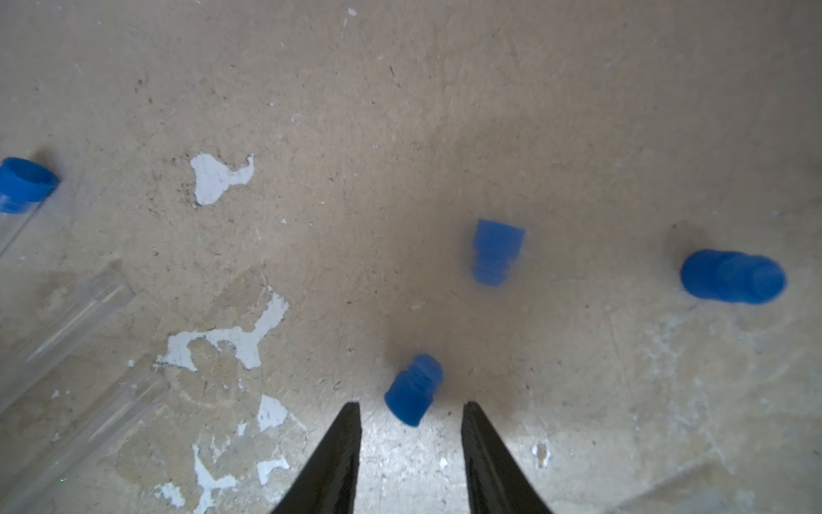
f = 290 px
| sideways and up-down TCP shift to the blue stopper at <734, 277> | right by 9.8 cm, up by 4.4 cm |
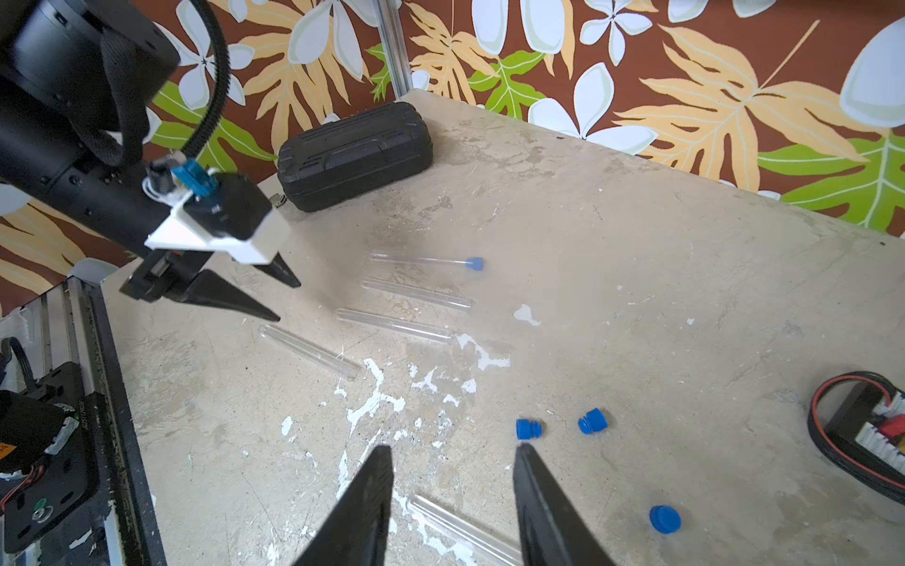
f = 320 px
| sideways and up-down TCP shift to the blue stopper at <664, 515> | right by 15.2 cm, down by 15.3 cm |
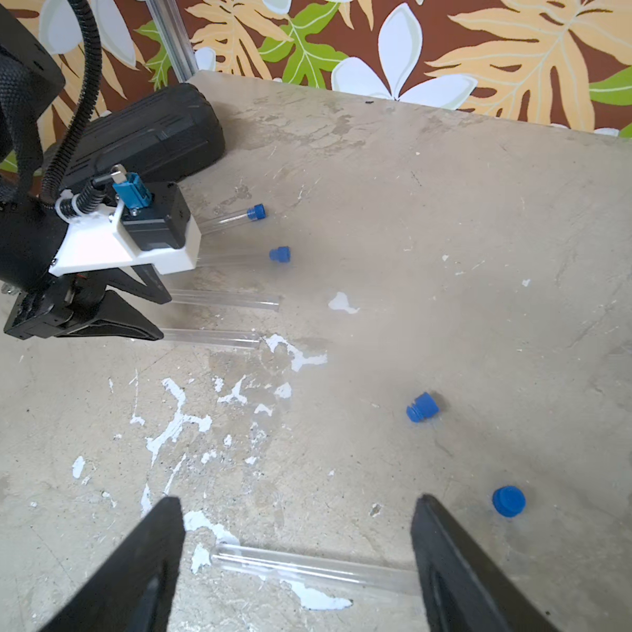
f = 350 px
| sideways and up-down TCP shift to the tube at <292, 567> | left by 0.3 cm, down by 16.1 cm |
